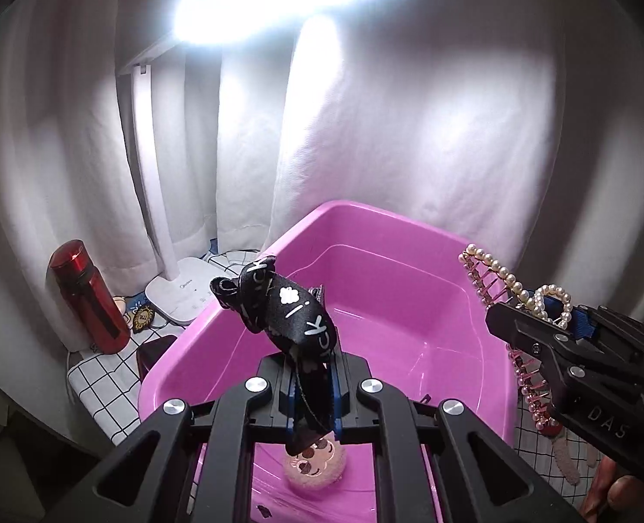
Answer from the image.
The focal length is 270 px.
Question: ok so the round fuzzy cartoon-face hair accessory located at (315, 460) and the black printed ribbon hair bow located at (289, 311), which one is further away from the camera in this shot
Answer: the round fuzzy cartoon-face hair accessory

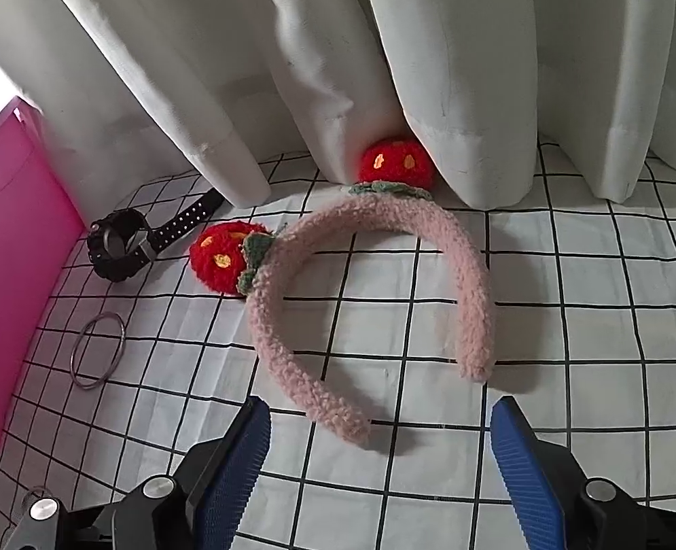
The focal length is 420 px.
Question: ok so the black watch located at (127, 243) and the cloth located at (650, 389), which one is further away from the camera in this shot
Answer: the black watch

